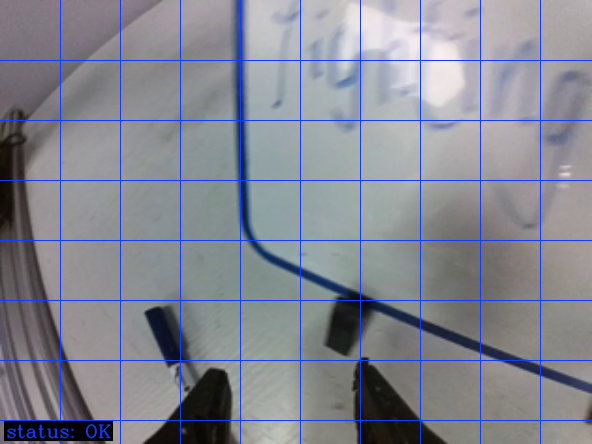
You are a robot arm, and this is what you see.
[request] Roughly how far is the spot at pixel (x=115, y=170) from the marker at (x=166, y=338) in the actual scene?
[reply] 17.3 centimetres
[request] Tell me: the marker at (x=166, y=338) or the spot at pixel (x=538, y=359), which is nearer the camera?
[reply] the spot at pixel (x=538, y=359)
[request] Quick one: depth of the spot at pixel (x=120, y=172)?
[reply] 26.2 centimetres
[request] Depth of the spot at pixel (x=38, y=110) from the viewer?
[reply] 41.6 centimetres
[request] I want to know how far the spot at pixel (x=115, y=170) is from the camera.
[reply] 26.6 centimetres
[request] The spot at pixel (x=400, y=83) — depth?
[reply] 8.4 centimetres
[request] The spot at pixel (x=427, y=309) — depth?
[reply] 12.2 centimetres
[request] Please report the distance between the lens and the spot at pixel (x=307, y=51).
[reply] 9.4 centimetres
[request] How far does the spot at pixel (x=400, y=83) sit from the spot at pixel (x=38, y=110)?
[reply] 59.6 centimetres
